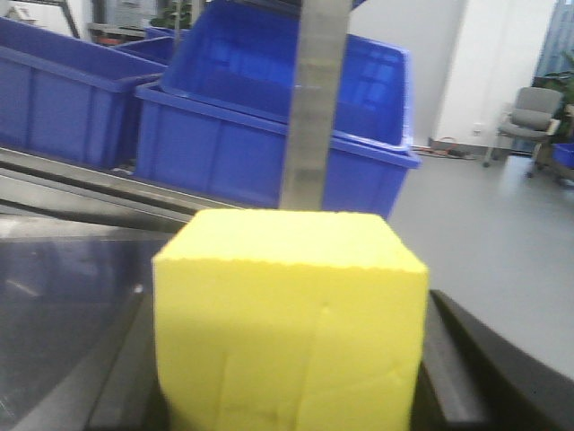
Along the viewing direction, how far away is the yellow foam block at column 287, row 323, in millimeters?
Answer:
79 millimeters
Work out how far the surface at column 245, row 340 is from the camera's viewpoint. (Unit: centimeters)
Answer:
8.0 centimeters
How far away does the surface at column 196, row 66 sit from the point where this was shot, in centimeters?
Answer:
85.0 centimeters
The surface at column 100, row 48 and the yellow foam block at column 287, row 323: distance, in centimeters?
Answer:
95.3 centimeters
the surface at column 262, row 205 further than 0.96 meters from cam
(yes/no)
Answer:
No
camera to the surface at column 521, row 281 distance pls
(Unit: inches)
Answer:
96.8 inches
